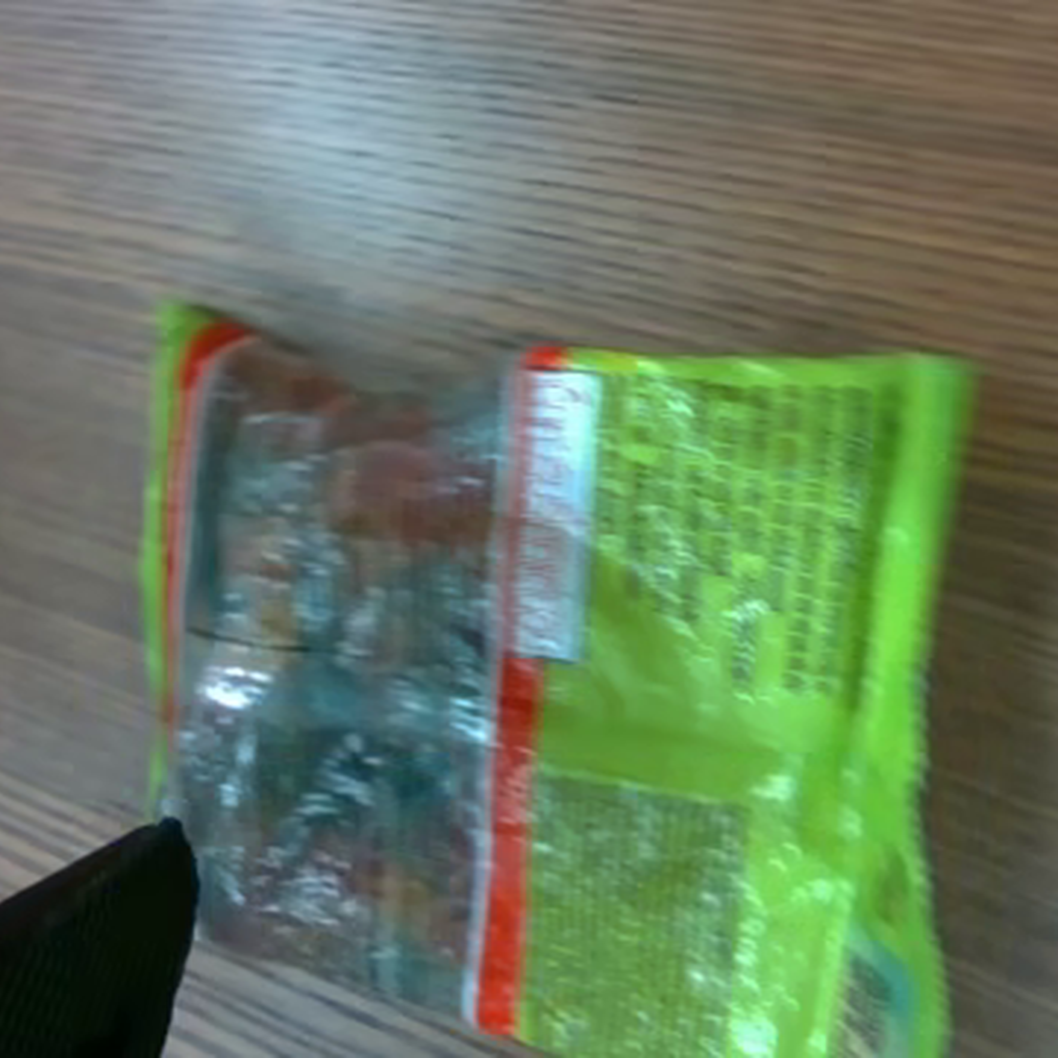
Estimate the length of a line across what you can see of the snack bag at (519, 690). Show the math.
Actual size ≈ 14.3 cm
Opposite edges: (154, 667), (920, 716)
Size in pixels = √((920 - 154)² + (716 - 667)²) = 768 px
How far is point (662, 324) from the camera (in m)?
0.18
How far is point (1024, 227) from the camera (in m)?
0.16
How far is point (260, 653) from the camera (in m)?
0.18
